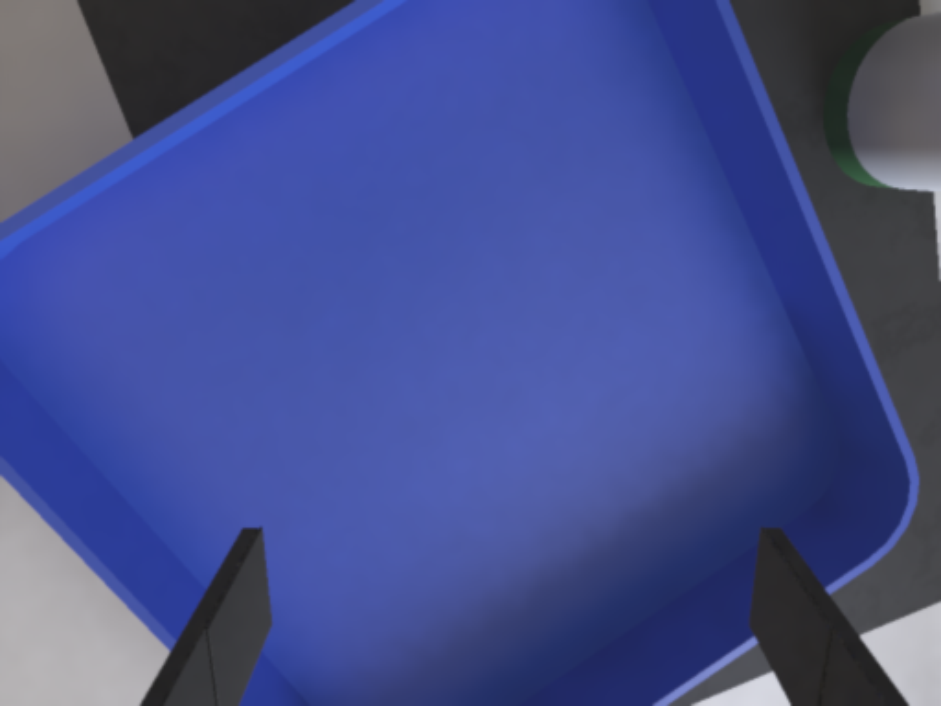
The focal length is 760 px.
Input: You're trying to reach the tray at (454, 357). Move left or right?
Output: left
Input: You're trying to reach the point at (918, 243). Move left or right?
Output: right
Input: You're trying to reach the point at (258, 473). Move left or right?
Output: left
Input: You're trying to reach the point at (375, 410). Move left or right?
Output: left
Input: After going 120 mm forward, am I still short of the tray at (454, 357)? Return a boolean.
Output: true
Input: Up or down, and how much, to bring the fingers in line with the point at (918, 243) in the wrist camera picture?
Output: 30 mm up
